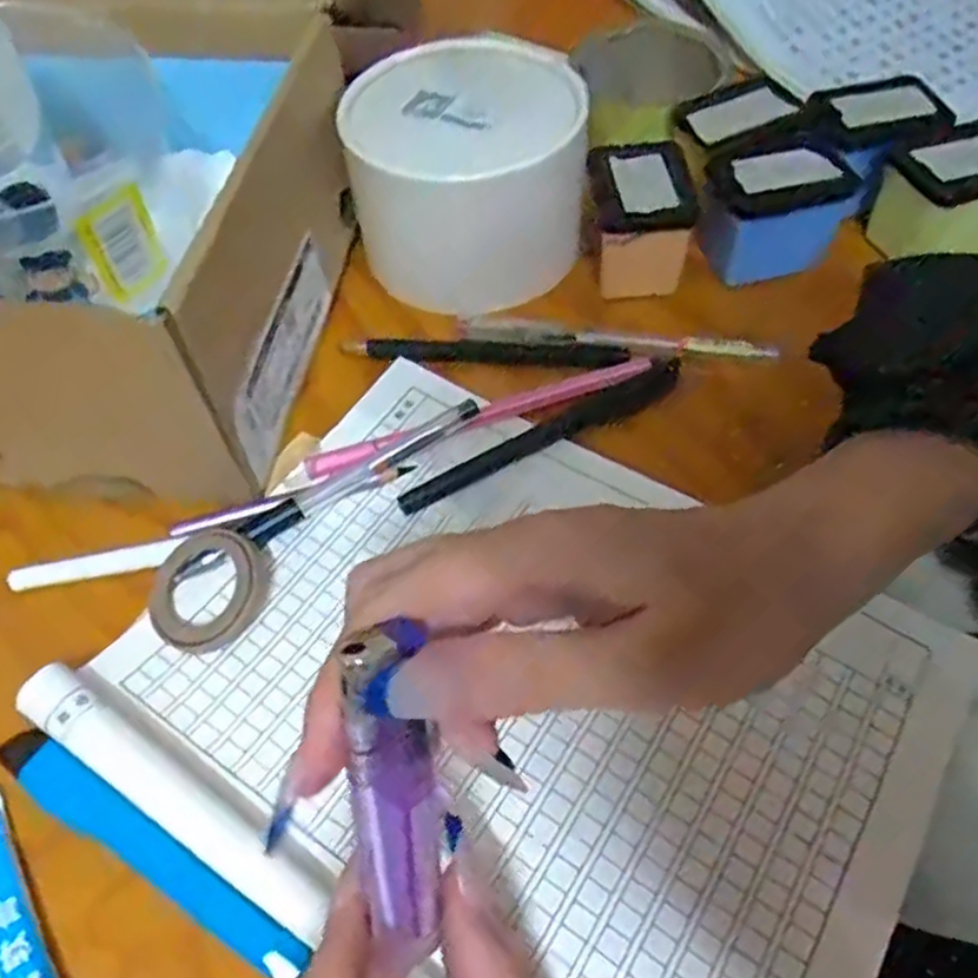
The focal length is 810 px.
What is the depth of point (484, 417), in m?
0.340
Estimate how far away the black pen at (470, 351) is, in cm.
36.9
